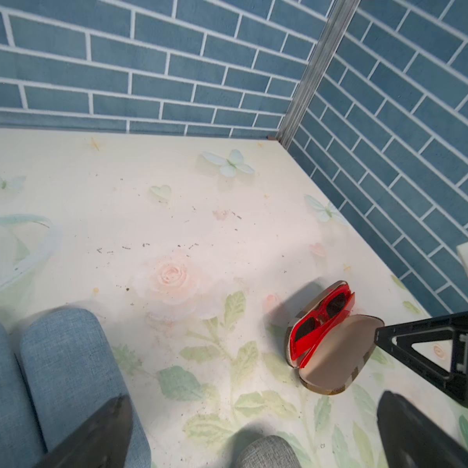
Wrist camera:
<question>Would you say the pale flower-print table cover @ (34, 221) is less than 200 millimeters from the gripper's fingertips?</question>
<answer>Nope.</answer>
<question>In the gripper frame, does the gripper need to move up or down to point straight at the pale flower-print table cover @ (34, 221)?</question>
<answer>Down.</answer>
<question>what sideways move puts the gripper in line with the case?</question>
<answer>105 millimeters right.</answer>
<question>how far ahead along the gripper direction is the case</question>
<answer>About 202 millimeters.</answer>
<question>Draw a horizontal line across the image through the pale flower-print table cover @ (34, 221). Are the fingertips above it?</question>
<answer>Nope.</answer>
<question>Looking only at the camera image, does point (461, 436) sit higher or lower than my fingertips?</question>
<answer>Lower.</answer>
